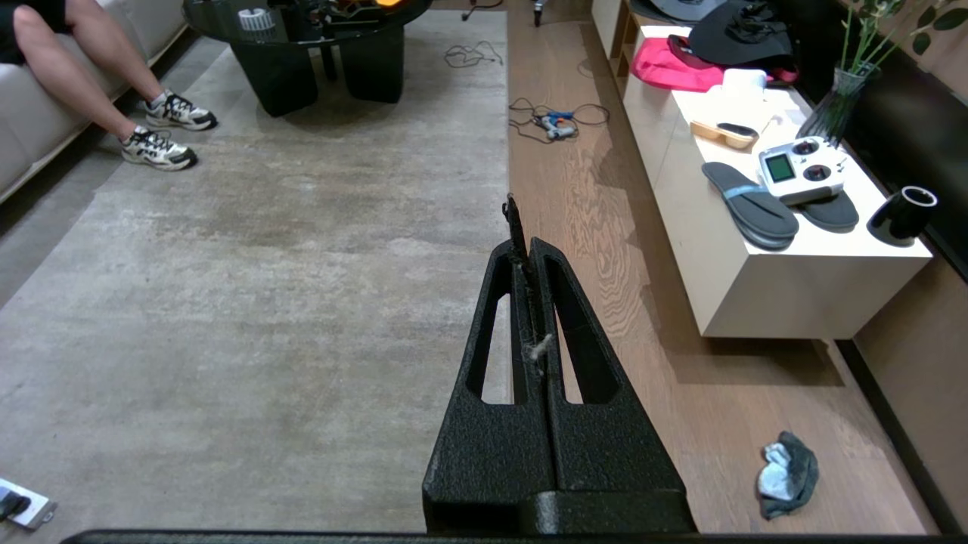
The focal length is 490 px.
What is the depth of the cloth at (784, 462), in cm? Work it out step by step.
Physical size ≈ 16.9 cm
Endpoints: (780, 434), (793, 509)
Size in the image = √((793 - 780)² + (509 - 434)²) = 76 px
Distance from the camera = focal length × physical size / size in the image = 490 × 16.9 / 76 = 109.0 cm
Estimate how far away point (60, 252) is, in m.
1.508
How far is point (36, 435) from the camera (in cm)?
113.3
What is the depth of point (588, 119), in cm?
208.4
